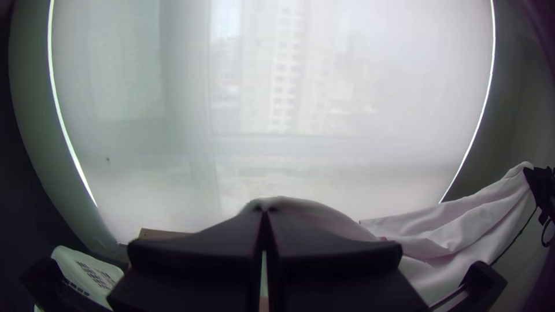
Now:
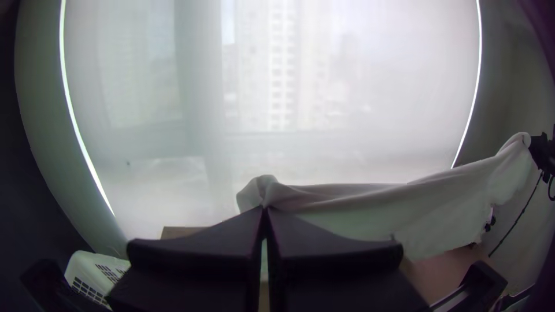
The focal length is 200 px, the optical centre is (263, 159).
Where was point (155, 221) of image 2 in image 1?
[135, 219]
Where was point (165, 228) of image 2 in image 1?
[142, 229]
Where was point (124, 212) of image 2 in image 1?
[105, 207]
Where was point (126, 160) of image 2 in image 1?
[105, 156]
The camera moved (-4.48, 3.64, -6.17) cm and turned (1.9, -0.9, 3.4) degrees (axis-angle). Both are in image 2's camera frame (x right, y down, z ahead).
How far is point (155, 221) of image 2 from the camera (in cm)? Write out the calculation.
In image 1: (135, 219)
Lens distortion: too large to triangulate
Depth by eye: about 77.3 cm
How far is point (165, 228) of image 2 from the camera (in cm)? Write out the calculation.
In image 1: (142, 229)
Lens distortion: too large to triangulate
Depth by eye: about 59.2 cm
